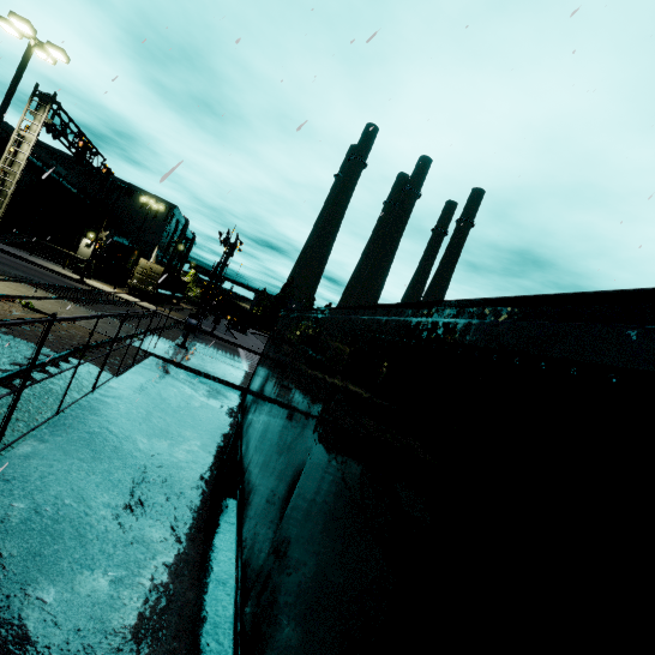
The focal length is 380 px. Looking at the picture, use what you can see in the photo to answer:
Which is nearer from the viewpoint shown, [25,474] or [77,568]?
[77,568]

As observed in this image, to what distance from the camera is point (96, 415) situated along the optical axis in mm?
7963

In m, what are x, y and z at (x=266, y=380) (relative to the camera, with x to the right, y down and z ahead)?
(-1.18, 1.03, 7.30)

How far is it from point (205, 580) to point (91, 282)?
38467 millimetres

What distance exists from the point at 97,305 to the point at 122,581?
23617 mm

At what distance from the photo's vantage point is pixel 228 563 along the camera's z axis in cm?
568

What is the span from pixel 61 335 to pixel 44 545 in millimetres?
10289

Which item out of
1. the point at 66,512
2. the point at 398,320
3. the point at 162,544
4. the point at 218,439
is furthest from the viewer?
the point at 218,439

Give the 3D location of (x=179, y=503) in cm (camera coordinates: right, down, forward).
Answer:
(-265, 313, 668)

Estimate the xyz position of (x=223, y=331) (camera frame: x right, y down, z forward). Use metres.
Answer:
(-14.16, 0.65, 51.45)

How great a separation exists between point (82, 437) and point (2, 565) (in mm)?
3320

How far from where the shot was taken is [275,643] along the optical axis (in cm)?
225

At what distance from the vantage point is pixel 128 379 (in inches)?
450

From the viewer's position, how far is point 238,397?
16792 millimetres

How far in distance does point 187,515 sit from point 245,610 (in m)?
3.97

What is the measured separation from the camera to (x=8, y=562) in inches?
150

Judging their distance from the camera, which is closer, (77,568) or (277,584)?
(277,584)

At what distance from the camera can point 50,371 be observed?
883 cm

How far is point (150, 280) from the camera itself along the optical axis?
134 feet

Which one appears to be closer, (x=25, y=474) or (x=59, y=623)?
(x=59, y=623)

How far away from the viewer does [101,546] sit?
4.89 m

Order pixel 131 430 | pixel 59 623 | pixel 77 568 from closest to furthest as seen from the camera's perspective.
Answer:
pixel 59 623, pixel 77 568, pixel 131 430

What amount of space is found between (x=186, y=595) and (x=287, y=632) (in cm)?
341
